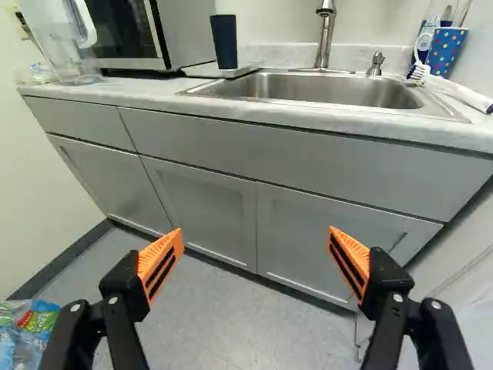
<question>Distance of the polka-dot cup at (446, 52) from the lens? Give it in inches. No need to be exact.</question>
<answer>The polka-dot cup at (446, 52) sits about 21 in away.</answer>
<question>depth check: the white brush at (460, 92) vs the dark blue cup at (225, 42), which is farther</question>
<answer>It's the dark blue cup.</answer>
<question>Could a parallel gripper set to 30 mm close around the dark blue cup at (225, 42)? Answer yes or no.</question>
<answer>No</answer>
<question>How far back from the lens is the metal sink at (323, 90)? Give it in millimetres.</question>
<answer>The depth is 726 mm.</answer>
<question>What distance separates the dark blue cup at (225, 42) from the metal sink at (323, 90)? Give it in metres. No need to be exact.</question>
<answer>Straight line: 0.40 m.</answer>
